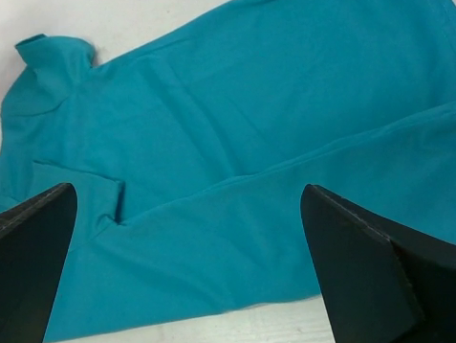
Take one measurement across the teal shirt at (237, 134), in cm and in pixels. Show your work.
Real span ≈ 31.0 cm
Opposite edges: (209, 11), (277, 301)
Span in pixels = sqrt((277 - 209)^2 + (301 - 11)^2) = 298 px
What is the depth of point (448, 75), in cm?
30.5
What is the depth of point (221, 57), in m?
0.412
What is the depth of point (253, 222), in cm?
34.8
